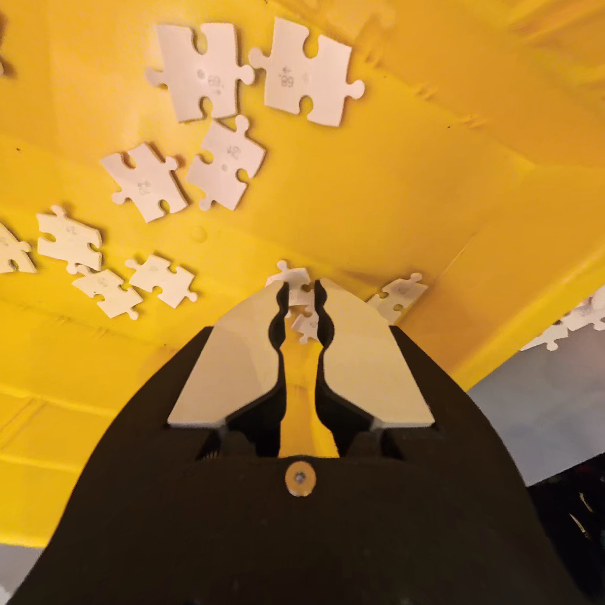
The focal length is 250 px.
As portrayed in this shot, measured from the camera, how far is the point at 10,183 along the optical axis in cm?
11.9

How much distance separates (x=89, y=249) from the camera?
135mm

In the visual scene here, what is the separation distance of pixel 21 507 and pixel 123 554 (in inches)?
4.61

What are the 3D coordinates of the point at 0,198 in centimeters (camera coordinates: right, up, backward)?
(-14.6, 5.1, -12.3)

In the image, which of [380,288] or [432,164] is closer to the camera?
[432,164]

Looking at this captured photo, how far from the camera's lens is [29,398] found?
12.9 centimetres

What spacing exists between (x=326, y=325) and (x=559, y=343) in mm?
181

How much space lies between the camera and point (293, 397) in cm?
18.8

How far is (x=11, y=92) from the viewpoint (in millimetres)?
100

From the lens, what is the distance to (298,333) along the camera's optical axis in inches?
6.59

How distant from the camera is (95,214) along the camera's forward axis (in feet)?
0.415

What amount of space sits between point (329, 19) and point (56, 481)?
0.694 feet

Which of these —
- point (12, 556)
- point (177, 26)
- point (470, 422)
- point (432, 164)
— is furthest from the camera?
point (12, 556)

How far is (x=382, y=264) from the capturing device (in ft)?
0.457

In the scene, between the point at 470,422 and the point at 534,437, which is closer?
the point at 470,422

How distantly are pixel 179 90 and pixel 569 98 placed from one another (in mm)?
123

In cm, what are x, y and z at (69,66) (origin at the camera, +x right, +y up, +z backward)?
(-8.8, 8.9, -9.6)
